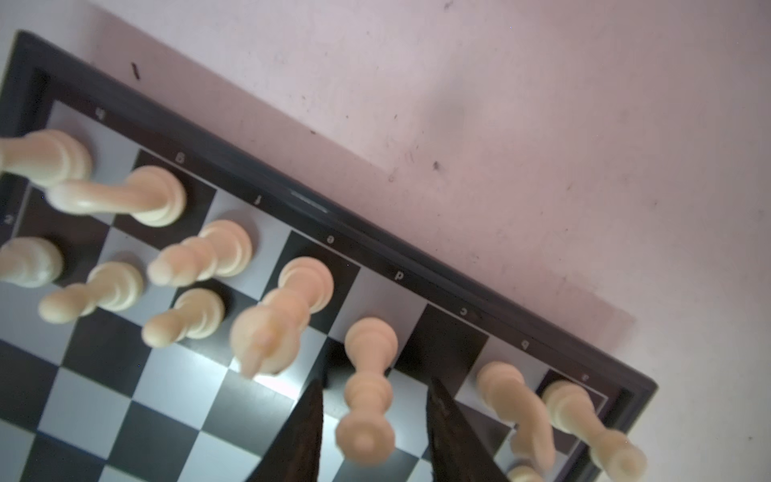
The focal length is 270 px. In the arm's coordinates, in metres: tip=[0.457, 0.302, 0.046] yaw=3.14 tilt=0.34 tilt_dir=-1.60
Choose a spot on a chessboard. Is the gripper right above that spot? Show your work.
Chessboard: pixel (116, 410)
Spot straight below the gripper: (368, 349)
Error right in the picture ≈ -0.096 m
Error up in the picture ≈ -0.010 m
Picture right, in the arm's axes = (cos(yaw), sin(yaw)) = (cos(3.14), sin(3.14)) = (-1.000, 0.002)
Picture up, in the arm's axes = (-sin(yaw), cos(yaw)) = (-0.002, -1.000)
Move = error right × picture right + error up × picture up = -0.096 × (-1.000, 0.002) + (-0.010) × (-0.002, -1.000) = (0.096, 0.010) m
New position = tip + move = (0.457, 0.302) + (0.096, 0.010) = (0.553, 0.312) m
Distance to move = √(0.096² + 0.010²) = 0.097 m
Lined up (within 0.02 m)? 0.097 ≥ 0.02, so no
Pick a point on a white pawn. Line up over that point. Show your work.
White pawn: pixel (365, 432)
Spot straight below the gripper: (368, 349)
Error right in the picture ≈ -0.001 m
Error up in the picture ≈ 0.016 m (measured parallel to the ground, though from here the point appears below the landing spot)
Picture right, in the arm's axes = (cos(yaw), sin(yaw)) = (cos(3.14), sin(3.14)) = (-1.000, 0.002)
Picture up, in the arm's axes = (-sin(yaw), cos(yaw)) = (-0.002, -1.000)
Move = error right × picture right + error up × picture up = -0.001 × (-1.000, 0.002) + 0.016 × (-0.002, -1.000) = (0.001, -0.016) m
New position = tip + move = (0.457, 0.302) + (0.001, -0.016) = (0.458, 0.286) m
Distance to move = √(0.001² + (-0.016)²) = 0.016 m
Lined up to begin with (within 0.02 m)? 0.016 < 0.02, so yes
